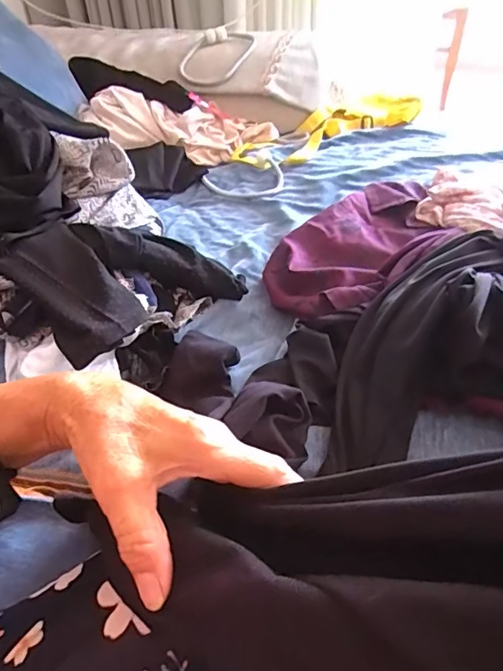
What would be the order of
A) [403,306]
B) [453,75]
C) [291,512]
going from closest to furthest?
[291,512] → [403,306] → [453,75]

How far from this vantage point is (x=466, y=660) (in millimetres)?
143

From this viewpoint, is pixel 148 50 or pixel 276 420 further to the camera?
pixel 148 50

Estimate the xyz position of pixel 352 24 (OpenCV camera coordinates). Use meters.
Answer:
(0.336, -1.039, 1.616)

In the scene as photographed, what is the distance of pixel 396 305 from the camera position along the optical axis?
47.1 cm

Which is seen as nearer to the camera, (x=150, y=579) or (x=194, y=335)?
(x=150, y=579)

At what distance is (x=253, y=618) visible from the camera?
0.651 feet

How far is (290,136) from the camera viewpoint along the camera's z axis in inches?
37.55

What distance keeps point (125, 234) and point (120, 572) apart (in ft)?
1.171

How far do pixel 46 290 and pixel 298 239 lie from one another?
31.4cm

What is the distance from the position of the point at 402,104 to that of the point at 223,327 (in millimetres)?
705

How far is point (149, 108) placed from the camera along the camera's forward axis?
92.1cm

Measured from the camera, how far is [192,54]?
101.5cm

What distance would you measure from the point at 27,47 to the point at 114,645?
3.244 ft

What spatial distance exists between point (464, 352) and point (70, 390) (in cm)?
30.4

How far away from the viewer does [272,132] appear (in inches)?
37.15

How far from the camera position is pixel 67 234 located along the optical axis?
543 millimetres

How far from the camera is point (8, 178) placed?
55.2 centimetres

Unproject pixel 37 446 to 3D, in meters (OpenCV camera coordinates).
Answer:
(-0.125, 0.065, 0.282)

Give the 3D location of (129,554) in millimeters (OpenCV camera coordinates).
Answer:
(-57, 102, 227)

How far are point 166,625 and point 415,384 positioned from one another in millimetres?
263

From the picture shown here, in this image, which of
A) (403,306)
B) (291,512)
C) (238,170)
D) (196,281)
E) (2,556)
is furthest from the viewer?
(238,170)

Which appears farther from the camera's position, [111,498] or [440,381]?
[440,381]
